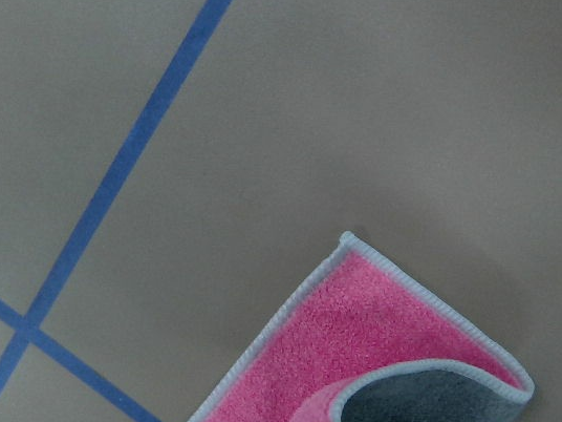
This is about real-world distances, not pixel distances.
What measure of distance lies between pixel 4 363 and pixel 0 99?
146 mm

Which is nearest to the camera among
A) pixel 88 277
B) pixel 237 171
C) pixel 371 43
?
pixel 371 43

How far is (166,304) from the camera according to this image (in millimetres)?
251

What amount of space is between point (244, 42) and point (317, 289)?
4.71 inches

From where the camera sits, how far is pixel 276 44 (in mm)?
215

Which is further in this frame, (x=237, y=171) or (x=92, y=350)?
(x=92, y=350)

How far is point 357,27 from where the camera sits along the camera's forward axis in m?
0.207

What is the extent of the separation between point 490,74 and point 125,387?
0.239m

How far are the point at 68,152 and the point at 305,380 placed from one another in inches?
6.47

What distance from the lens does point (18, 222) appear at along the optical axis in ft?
0.850

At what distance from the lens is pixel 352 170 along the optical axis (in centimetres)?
22.0

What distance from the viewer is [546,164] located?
203 millimetres

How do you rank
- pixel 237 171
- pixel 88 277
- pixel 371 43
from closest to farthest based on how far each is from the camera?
pixel 371 43 → pixel 237 171 → pixel 88 277

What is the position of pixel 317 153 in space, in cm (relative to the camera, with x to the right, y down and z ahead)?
(1.7, -2.6, 22.1)

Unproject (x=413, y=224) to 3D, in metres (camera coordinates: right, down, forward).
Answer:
(0.060, 0.006, 0.219)

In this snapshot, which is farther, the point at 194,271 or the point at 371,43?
the point at 194,271

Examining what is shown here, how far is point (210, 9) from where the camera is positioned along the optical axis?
0.218 metres

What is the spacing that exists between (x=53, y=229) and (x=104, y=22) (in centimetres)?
10.8

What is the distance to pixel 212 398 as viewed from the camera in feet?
0.836

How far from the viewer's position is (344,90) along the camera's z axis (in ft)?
0.700

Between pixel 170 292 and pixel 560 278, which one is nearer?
pixel 560 278

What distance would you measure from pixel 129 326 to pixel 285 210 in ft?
0.346

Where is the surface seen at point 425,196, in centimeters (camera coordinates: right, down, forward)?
(6.5, -0.6, 21.5)
